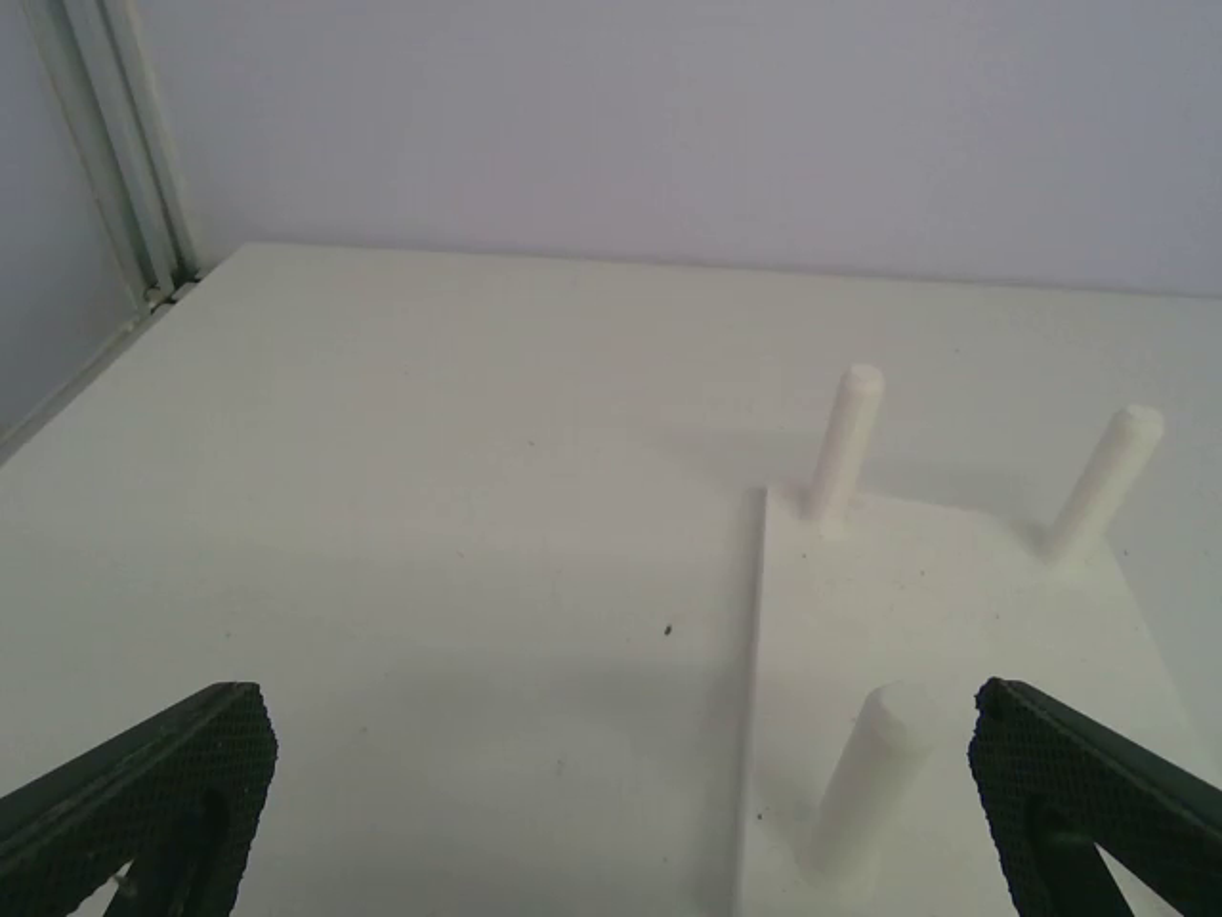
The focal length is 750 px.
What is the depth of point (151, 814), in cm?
7.3
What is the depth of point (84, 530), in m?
0.26
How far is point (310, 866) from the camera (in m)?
0.17
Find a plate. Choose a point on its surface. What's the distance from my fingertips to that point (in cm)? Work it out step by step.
Where the fingertips would meet: pixel (614, 735), depth ≈ 9.5 cm
Plate: pixel (955, 612), depth ≈ 23.5 cm
Ahead = object depth − fingertip depth = 23.5 − 9.5 = 14.0 cm
Right of the fingertips ≈ 10.9 cm
Down from the fingertips ≈ 1.2 cm
Total distance = √(ahead² + right² + down²) = √(14.0² + 10.9² + 1.2²) = 17.8 cm
